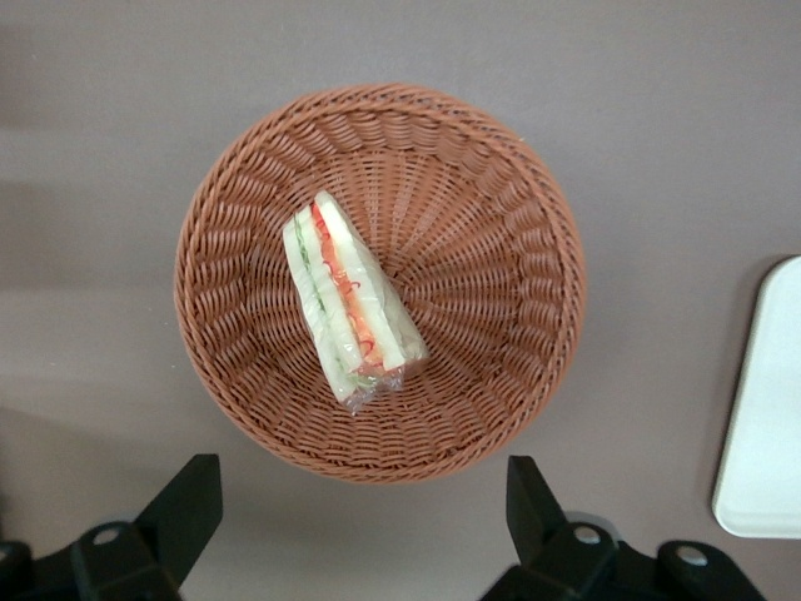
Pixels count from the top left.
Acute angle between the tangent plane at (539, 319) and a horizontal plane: 64 degrees
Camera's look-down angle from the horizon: 76 degrees
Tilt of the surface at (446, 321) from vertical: 89 degrees
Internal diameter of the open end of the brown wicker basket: 10.7 in
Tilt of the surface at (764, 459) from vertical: 90 degrees
